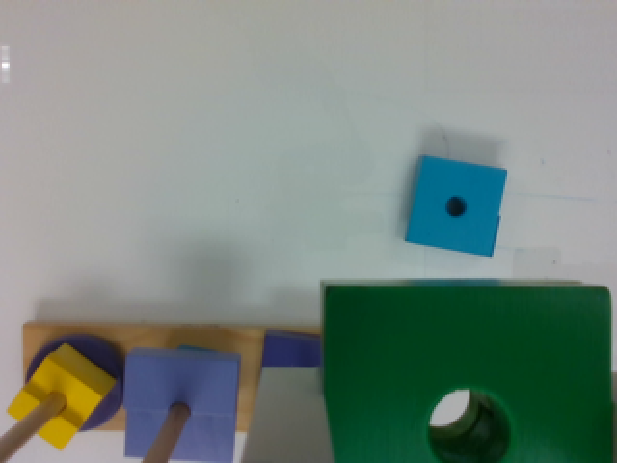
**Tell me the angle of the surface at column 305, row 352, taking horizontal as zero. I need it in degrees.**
3°

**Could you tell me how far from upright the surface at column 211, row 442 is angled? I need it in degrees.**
76°

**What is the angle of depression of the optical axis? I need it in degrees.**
86°

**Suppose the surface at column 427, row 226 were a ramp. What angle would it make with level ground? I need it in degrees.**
4°

